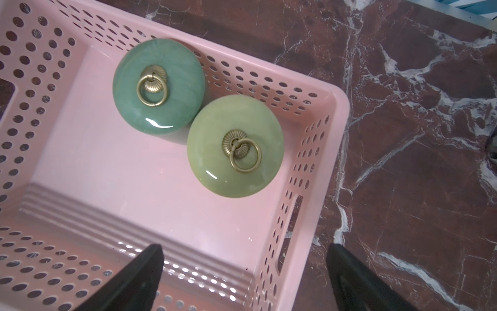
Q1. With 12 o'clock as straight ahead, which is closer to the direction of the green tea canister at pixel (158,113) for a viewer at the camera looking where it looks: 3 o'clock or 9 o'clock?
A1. 9 o'clock

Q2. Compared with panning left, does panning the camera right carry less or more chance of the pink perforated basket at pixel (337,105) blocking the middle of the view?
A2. more

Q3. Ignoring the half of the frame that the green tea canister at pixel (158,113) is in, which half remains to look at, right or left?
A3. right

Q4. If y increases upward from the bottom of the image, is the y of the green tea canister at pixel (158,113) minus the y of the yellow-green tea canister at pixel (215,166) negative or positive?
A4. positive

